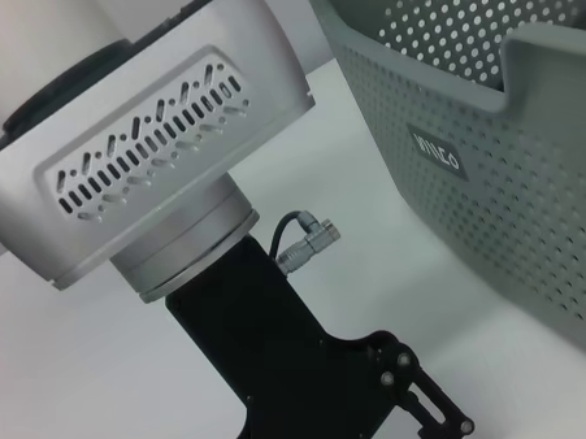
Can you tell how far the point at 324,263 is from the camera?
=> Roughly 55.2 cm
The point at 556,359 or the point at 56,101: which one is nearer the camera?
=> The point at 56,101
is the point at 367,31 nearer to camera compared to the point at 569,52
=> No
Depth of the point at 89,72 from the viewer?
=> Roughly 25.9 cm
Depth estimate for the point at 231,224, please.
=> Roughly 28.6 cm
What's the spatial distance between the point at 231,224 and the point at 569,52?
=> Roughly 12.7 cm
